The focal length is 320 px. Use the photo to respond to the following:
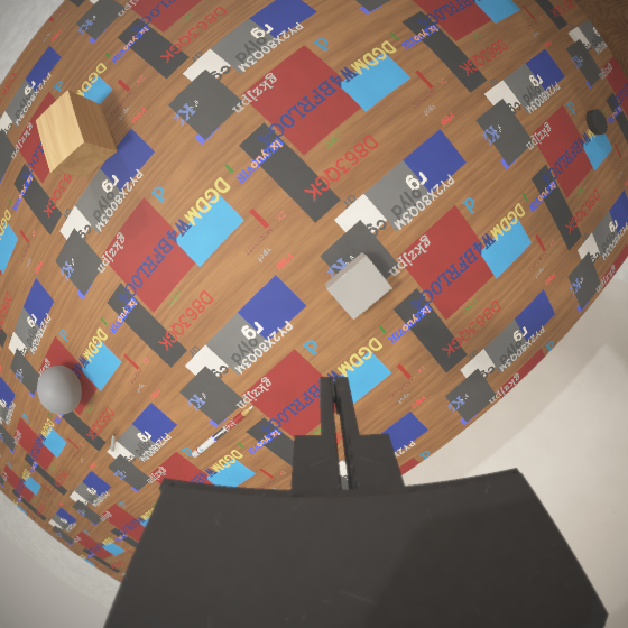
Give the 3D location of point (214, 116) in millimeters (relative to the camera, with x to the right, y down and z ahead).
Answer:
(-86, -172, 233)

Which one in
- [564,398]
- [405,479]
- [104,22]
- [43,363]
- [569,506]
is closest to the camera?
[104,22]

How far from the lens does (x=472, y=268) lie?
280mm

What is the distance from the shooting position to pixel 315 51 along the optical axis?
0.217 m

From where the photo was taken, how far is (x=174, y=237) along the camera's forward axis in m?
0.264

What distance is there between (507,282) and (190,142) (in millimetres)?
330

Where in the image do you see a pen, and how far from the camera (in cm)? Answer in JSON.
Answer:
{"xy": [221, 432], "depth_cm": 31.8}

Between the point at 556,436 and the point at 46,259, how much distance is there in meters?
0.832

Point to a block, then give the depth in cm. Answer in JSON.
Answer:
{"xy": [358, 286], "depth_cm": 25.9}

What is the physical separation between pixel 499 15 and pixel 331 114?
24.4 centimetres

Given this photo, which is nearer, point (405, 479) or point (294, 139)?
point (294, 139)

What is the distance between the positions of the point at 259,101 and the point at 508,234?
264mm

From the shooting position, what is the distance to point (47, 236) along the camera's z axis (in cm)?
25.5

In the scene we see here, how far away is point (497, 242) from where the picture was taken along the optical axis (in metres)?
0.272

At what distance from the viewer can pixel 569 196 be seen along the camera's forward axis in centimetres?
25.7

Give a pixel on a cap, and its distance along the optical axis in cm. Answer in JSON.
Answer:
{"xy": [597, 122], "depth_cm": 21.7}

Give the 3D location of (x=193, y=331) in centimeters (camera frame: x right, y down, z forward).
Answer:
(-11.5, 1.7, 29.1)

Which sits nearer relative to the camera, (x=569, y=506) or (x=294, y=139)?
(x=294, y=139)

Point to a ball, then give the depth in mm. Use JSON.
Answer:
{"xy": [59, 389], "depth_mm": 260}

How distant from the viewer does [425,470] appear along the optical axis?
65.4 cm

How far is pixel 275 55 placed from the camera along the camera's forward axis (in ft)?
0.712
